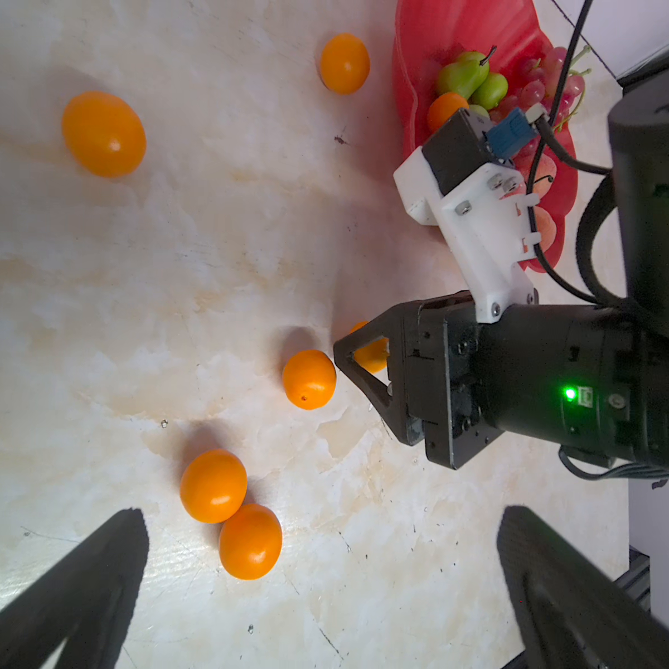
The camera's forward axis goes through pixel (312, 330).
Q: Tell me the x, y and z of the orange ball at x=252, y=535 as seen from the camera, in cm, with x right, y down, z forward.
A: (-3.4, 10.3, 19.0)
